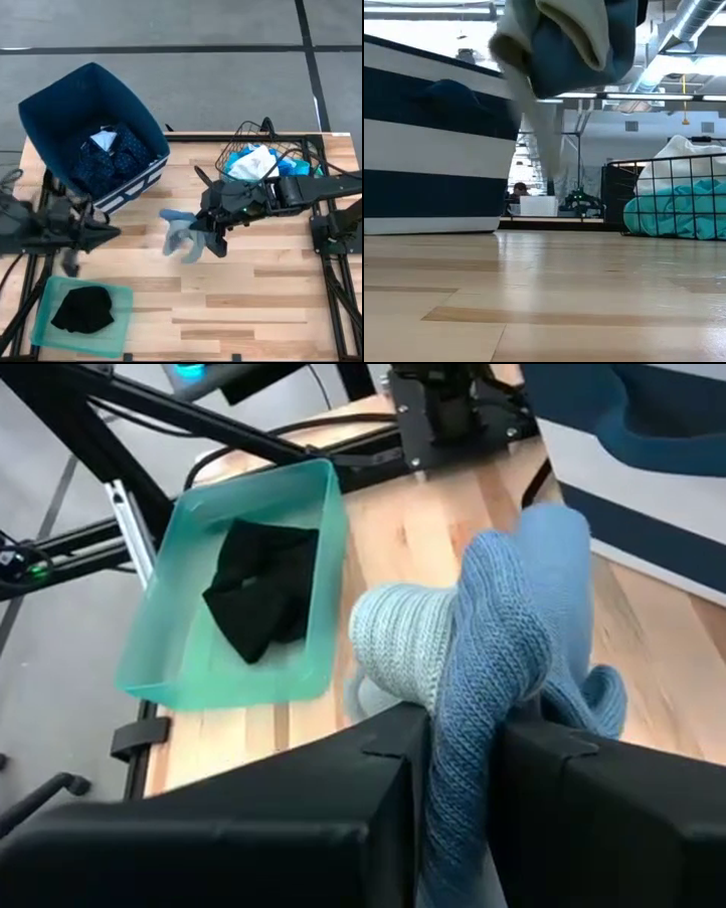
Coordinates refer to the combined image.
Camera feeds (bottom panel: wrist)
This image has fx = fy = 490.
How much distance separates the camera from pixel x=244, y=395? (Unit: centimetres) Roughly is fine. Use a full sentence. Seen from the camera, pixel x=244, y=395 lies at a depth of 75cm.
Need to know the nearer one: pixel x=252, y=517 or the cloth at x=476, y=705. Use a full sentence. For pixel x=252, y=517 versus the cloth at x=476, y=705, closer to the camera is the cloth at x=476, y=705.
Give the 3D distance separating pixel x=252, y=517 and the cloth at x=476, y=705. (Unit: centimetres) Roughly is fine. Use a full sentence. The actual distance between pixel x=252, y=517 and the cloth at x=476, y=705 is close to 54cm.
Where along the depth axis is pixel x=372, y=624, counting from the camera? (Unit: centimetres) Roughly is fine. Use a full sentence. Looking through the camera, pixel x=372, y=624 is about 11cm away.
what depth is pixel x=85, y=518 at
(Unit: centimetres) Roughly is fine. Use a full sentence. Pixel x=85, y=518 lies at roughly 237cm from the camera.
